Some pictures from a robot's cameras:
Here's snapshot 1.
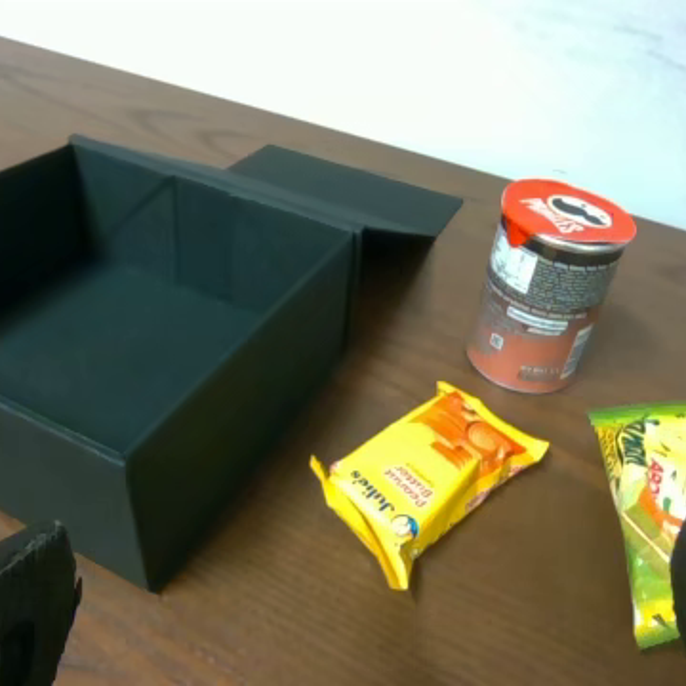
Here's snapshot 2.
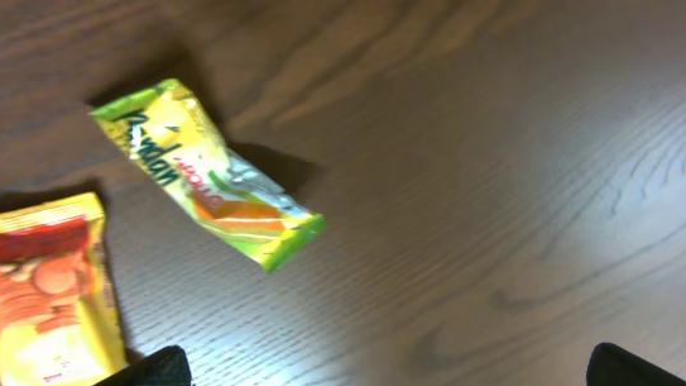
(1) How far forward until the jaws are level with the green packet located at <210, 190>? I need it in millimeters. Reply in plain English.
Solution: Measured along the approach axis, the fingertips are short of the green packet located at <210, 190> by 133 millimeters.
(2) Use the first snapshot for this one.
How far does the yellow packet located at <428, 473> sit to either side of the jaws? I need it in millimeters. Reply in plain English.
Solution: For the fingers to line up with the yellow packet located at <428, 473>, the hand should shift 27 millimeters right.
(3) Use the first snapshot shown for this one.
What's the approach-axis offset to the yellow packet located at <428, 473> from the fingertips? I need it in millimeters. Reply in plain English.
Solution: Along where the gripper points, the separation between its tips and the yellow packet located at <428, 473> is 147 millimeters.
